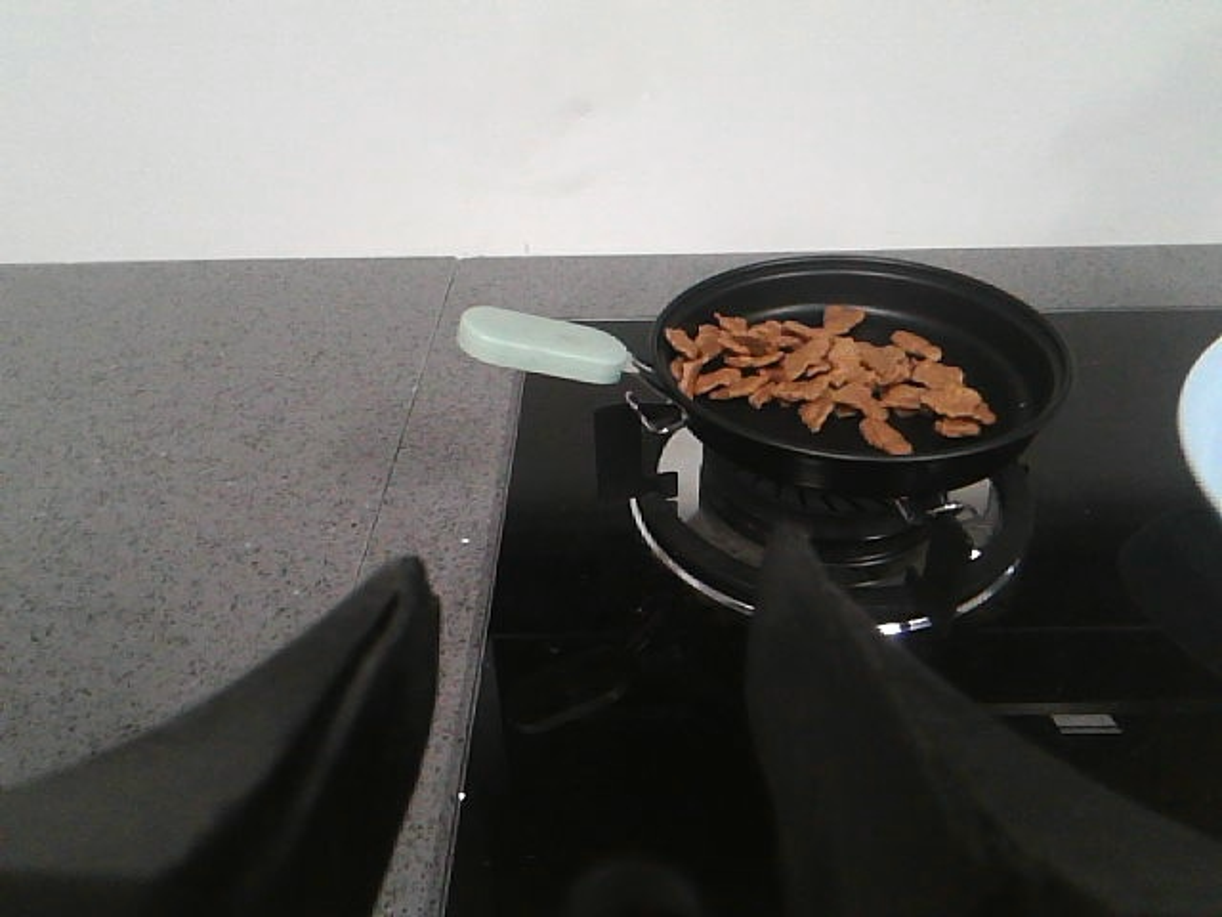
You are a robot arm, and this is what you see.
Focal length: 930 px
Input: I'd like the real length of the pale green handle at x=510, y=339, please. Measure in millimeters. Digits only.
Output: 65
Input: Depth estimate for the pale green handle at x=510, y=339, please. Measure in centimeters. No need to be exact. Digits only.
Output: 34
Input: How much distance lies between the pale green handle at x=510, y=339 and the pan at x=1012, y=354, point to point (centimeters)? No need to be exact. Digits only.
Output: 22
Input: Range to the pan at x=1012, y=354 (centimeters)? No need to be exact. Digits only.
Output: 41
